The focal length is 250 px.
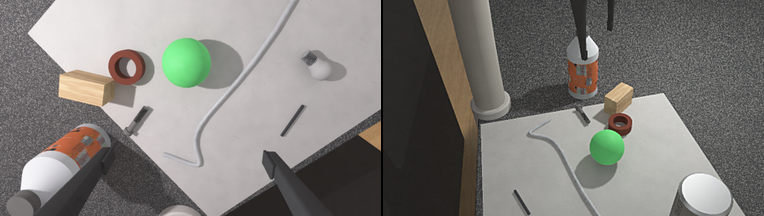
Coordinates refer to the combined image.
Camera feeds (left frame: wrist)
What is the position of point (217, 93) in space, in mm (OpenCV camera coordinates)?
(42, -22, 389)

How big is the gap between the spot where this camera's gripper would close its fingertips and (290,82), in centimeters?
29.8

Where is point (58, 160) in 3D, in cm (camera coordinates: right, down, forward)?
(-16.1, 6.4, 31.0)

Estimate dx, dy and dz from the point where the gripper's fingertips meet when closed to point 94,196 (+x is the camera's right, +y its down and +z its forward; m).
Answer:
(-0.174, 0.137, 0.339)

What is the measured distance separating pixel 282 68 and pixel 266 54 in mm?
32

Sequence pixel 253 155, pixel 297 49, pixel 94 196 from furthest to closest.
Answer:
pixel 94 196 → pixel 253 155 → pixel 297 49

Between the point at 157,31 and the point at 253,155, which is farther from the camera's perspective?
the point at 253,155

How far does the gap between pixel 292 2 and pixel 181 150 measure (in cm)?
27.1

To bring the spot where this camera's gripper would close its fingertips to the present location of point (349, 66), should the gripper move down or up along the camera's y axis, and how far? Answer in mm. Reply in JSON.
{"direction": "up", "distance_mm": 82}

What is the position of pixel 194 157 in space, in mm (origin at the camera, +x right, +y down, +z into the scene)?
(8, 82, 423)

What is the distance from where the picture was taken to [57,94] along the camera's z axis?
0.410 m

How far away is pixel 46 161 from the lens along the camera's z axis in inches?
12.05

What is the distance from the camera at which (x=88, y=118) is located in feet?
1.374

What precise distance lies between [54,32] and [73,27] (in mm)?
31

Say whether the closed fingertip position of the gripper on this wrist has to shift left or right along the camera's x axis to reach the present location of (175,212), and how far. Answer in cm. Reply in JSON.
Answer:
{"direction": "left", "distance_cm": 2.5}

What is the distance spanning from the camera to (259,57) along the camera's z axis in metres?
0.363

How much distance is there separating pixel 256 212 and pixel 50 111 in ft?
2.185

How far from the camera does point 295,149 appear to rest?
1.330 feet

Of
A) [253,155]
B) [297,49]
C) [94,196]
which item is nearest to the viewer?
[297,49]

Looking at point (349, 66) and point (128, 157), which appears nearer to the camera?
point (349, 66)

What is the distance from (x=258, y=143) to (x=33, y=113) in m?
0.372

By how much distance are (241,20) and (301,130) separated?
0.191 meters

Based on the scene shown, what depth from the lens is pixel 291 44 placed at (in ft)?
1.181

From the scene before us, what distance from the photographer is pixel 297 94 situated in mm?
380

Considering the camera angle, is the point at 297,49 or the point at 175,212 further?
the point at 175,212

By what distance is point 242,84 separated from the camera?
0.382m

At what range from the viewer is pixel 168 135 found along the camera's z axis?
0.416 meters
